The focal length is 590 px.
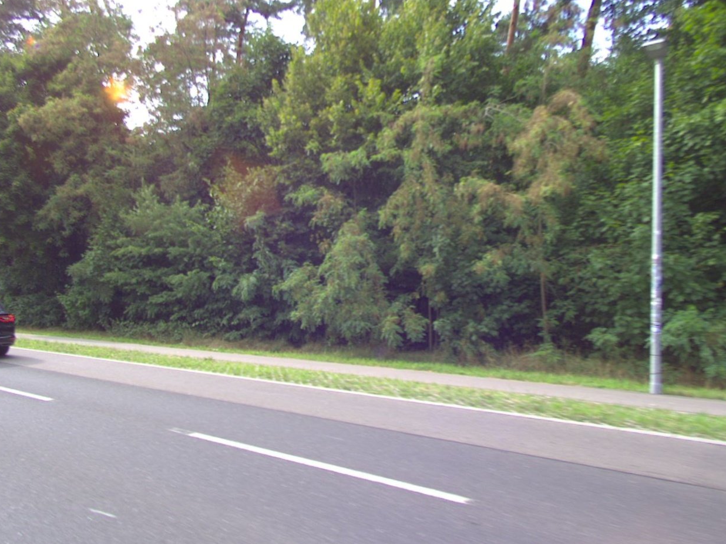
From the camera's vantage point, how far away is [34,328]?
11027 millimetres

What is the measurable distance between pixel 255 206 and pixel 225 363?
294 inches

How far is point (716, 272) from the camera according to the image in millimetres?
13097

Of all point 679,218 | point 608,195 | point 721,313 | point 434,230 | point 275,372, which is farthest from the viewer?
point 434,230

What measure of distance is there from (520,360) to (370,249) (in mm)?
4140

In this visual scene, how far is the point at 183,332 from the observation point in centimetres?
1984

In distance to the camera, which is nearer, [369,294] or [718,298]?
[718,298]

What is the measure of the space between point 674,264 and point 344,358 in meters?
7.43

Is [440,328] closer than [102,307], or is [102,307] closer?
[440,328]

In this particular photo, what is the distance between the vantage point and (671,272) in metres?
11.5

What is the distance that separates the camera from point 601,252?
13394 mm

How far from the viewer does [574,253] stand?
14.3 meters

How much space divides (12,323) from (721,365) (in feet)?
42.5

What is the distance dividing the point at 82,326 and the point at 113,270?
5.07 metres

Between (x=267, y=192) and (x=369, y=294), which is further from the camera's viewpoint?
(x=267, y=192)

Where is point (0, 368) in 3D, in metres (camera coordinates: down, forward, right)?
(1.82, 10.65, -7.01)

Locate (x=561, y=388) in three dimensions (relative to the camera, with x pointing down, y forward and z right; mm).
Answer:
(1891, 10138, 3270)

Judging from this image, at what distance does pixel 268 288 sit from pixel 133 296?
9.62 meters

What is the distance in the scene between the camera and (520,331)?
16.2 m

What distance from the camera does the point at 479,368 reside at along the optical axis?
13.6m

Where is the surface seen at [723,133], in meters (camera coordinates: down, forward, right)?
(-2.81, 13.14, 7.46)

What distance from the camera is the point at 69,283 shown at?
2724cm

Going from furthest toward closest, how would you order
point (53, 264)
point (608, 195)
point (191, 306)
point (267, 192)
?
point (53, 264) > point (191, 306) > point (267, 192) > point (608, 195)
